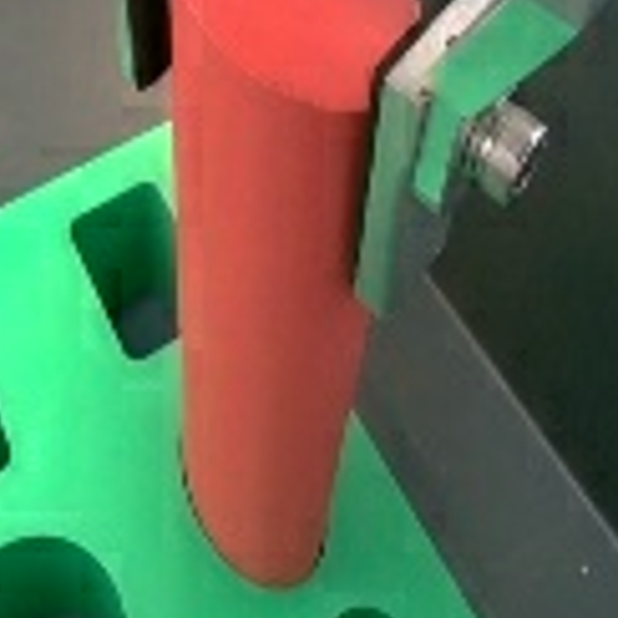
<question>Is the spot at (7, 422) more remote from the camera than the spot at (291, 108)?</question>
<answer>Yes.</answer>
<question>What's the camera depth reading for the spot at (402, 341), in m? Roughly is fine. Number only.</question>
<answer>0.33</answer>
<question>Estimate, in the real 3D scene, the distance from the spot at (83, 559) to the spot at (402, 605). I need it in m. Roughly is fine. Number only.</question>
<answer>0.09</answer>
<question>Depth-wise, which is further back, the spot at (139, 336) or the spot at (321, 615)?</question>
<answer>spot at (139, 336)</answer>
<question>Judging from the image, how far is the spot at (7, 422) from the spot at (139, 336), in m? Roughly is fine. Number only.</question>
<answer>0.08</answer>
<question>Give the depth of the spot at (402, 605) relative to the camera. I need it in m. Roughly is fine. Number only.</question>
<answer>0.23</answer>
